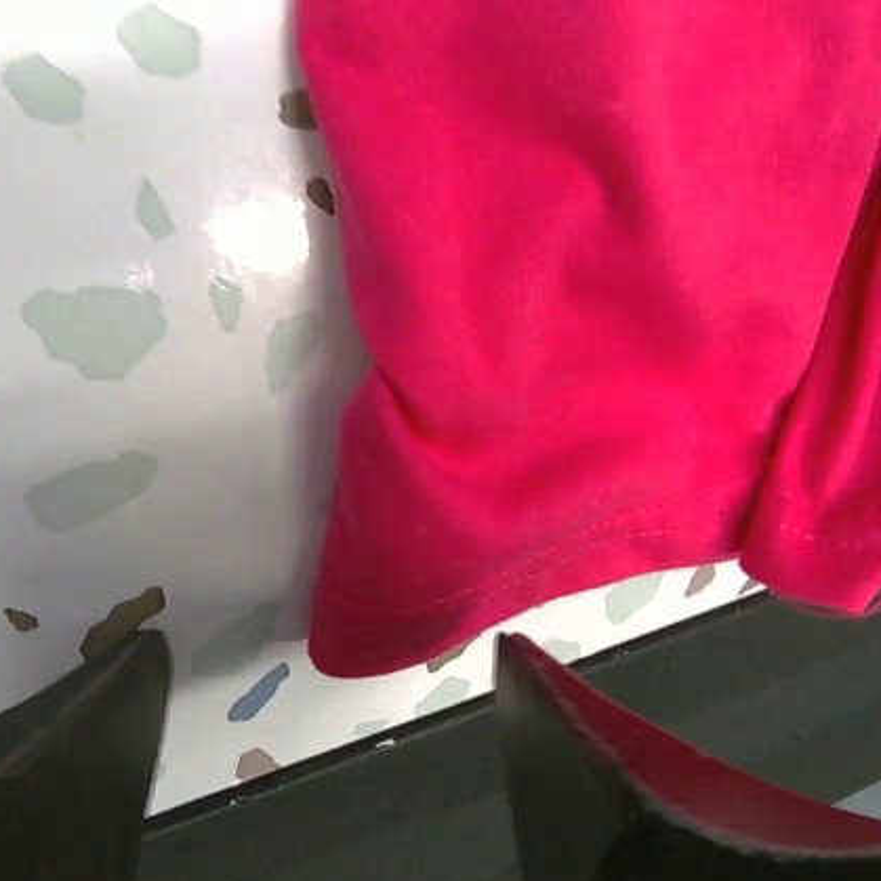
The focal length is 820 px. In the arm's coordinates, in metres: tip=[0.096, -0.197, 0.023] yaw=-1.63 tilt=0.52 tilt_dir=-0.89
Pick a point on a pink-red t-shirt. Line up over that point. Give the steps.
Pink-red t-shirt: at (688, 261)
Spot straight below the gripper: (313, 623)
Offset right in the picture ≈ 0.068 m
Offset up in the picture ≈ 0.063 m
Picture right, in the arm's axes = (cos(yaw), sin(yaw)) = (cos(-1.63), sin(-1.63)) = (-0.059, -0.998)
Picture up, in the arm's axes = (-sin(yaw), cos(yaw)) = (0.998, -0.059)
Move = offset right × picture right + offset up × picture up = 0.068 × (-0.059, -0.998) + 0.063 × (0.998, -0.059) = (0.059, -0.072) m
Goal = tip + move = (0.096, -0.197) + (0.059, -0.072) = (0.155, -0.269) m
Distance to move = √(0.059² + (-0.072)²) = 0.093 m
Already lined up (within 0.02 m)? 0.093 ≥ 0.02, so no
